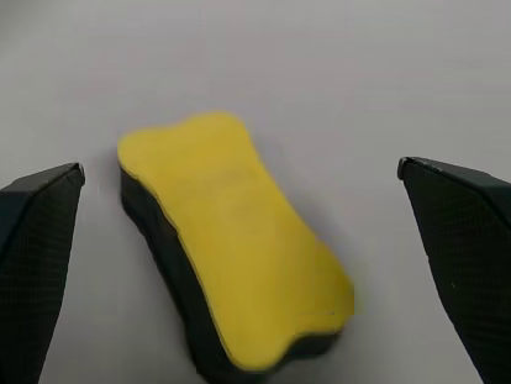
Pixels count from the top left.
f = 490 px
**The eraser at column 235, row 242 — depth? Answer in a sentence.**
Along the camera's viewing axis, the eraser at column 235, row 242 is 11.0 centimetres out.

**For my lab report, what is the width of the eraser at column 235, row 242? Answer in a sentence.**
A grasp on the eraser at column 235, row 242 requires a jaw opening of about 3.6 centimetres.

